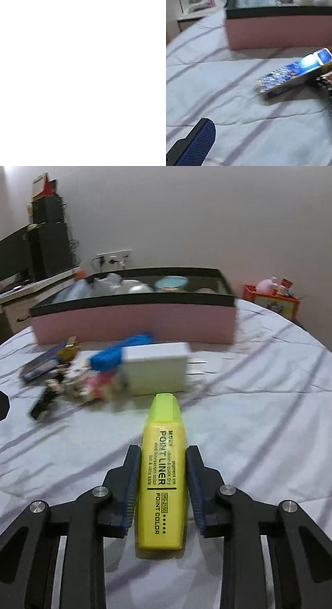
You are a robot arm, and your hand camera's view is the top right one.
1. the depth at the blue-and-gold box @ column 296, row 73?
17.1 cm
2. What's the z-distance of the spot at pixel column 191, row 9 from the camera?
113.5 cm
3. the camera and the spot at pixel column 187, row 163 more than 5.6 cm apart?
yes
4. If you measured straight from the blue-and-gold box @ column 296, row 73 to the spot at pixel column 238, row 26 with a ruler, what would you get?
10.4 cm
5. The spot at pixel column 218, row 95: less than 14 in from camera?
yes
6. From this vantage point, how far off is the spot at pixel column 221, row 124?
16.5 cm
